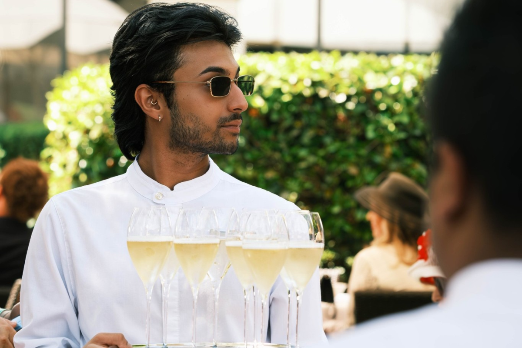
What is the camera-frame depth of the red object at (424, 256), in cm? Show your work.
Edge pixels: (423, 232), (427, 284)
True size across the view ~ 26.1 cm
Apparent size = sqrt((427 - 423)**2 + (284 - 232)**2) = 52 px
Focal length ~ 680 px
Distance = focal length * true size / apparent size = 680 * 26.1 / 52 = 341.3 cm
